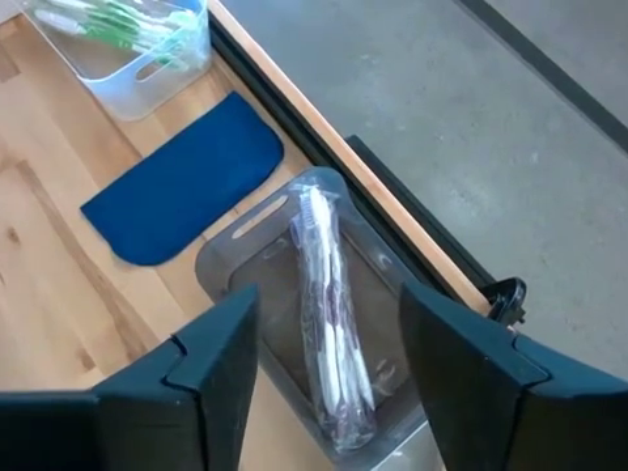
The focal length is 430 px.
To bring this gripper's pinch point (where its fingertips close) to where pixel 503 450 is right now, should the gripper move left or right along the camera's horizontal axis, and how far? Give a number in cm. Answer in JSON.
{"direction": "right", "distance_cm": 2.3}

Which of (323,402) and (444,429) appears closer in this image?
(444,429)

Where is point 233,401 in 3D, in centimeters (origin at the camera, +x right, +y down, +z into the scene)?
(-1.5, 3.0, 7.8)

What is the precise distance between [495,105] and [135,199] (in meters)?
1.328

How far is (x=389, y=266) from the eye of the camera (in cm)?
37.2

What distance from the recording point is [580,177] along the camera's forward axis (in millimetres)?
1356

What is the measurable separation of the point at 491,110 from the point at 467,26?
34.2 cm

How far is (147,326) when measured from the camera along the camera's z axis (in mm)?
381

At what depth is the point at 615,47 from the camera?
1506mm

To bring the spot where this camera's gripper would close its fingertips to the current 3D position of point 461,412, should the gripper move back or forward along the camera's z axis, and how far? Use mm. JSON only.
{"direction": "back", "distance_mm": 30}

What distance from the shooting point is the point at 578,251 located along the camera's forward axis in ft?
4.212

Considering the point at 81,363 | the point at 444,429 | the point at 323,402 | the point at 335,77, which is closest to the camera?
the point at 444,429

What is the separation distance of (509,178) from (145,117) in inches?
47.14

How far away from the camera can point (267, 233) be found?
36.9cm

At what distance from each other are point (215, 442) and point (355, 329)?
0.287m

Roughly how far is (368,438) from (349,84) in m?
1.286

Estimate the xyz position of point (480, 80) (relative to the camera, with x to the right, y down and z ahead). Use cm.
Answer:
(56.0, -52.2, 144.7)

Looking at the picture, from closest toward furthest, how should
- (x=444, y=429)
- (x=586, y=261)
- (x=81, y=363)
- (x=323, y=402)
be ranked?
(x=444, y=429)
(x=323, y=402)
(x=81, y=363)
(x=586, y=261)

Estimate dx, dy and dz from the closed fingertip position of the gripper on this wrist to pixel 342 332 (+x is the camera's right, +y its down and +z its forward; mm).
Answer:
(15, 57, 221)

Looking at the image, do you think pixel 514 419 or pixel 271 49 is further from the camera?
pixel 271 49

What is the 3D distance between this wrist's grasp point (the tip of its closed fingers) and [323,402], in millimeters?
238

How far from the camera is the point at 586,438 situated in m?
0.052

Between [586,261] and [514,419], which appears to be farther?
[586,261]

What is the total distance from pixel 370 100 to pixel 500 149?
0.442 meters

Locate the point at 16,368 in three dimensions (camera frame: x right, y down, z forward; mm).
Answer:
(-264, 118, 366)

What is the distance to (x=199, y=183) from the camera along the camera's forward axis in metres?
0.419

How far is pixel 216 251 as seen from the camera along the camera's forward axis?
1.105ft
